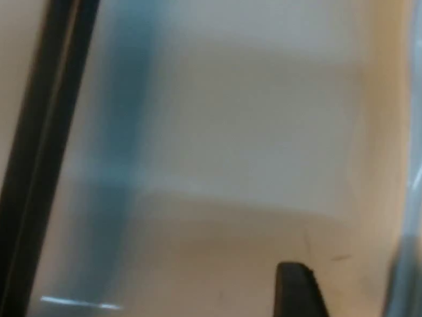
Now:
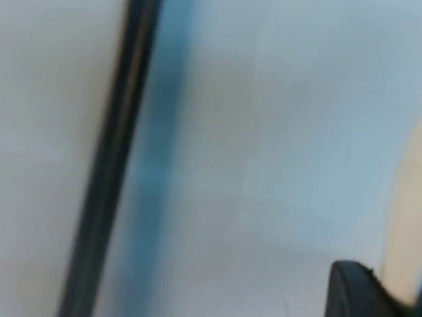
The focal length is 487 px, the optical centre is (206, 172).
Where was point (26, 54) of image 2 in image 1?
out of view
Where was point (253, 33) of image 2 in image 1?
out of view
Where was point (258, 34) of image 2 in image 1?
out of view
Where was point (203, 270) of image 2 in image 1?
[190, 187]
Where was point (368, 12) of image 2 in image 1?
out of view
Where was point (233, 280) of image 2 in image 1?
[232, 199]
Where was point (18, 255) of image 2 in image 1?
out of view
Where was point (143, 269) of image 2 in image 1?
[106, 187]
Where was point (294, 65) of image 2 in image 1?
out of view
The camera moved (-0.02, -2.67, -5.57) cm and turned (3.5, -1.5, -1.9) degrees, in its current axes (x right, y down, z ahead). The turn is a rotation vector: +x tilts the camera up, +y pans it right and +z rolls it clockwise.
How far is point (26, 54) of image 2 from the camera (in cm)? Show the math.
Same point in image 1: out of view, so can't triangulate
Estimated depth ≈ 16.4 cm
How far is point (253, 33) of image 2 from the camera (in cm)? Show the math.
Same point in image 1: out of view, so can't triangulate
Estimated depth ≈ 16.3 cm
